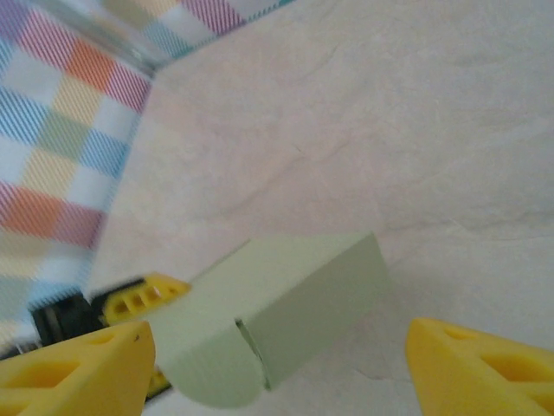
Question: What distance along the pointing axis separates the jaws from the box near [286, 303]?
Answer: Estimated 0.066 meters.

